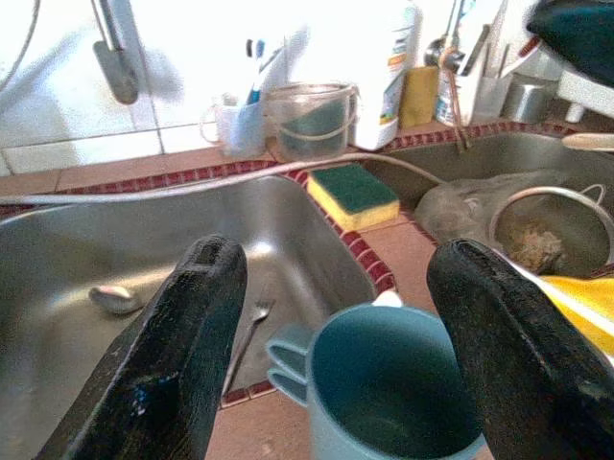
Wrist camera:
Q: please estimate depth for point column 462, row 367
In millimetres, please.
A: 85 millimetres.
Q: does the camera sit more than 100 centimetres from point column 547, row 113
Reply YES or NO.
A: NO.
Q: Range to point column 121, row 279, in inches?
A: 20.7 inches.
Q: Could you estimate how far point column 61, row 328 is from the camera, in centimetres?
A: 48.1 centimetres.
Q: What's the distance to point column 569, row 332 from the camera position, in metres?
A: 0.064 metres.
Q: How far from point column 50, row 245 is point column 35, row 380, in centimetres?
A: 15.5 centimetres.
